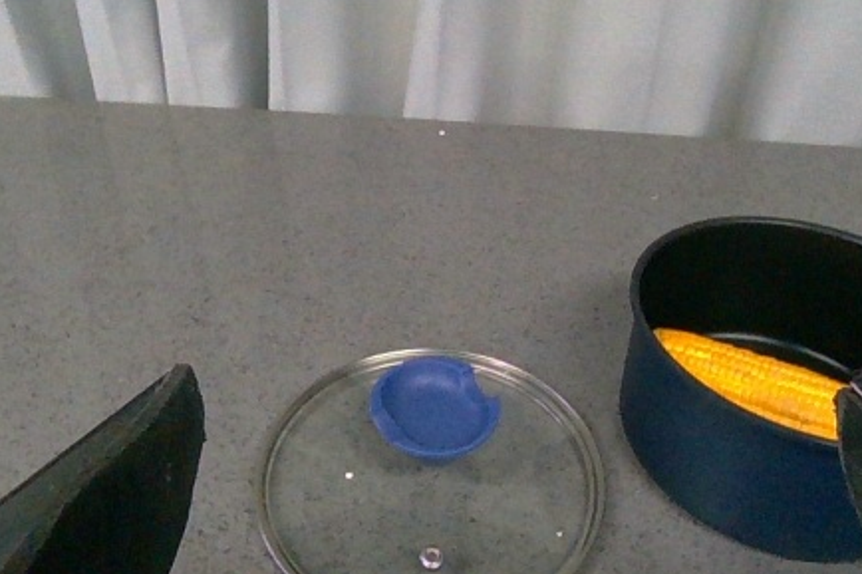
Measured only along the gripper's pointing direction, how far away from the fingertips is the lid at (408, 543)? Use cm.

16.3

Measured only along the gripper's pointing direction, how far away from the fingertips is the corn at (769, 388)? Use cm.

21.9

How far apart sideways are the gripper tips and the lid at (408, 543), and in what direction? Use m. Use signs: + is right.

-0.023

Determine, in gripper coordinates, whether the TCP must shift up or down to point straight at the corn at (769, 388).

down

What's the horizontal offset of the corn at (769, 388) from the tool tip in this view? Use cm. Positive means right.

15.3

